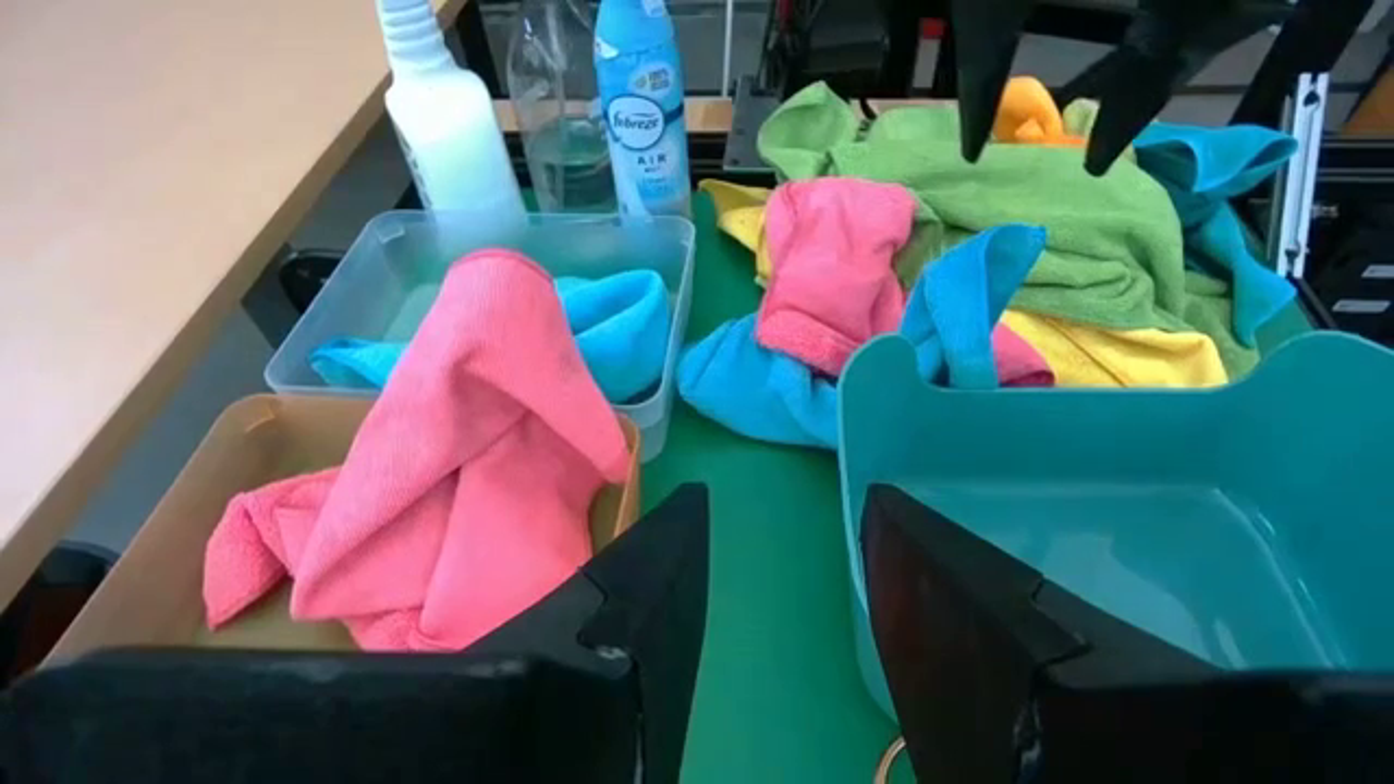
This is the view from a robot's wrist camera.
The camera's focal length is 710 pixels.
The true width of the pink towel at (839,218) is 3 inches.
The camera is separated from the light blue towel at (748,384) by 18 inches.
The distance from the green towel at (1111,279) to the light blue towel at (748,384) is 10 inches.
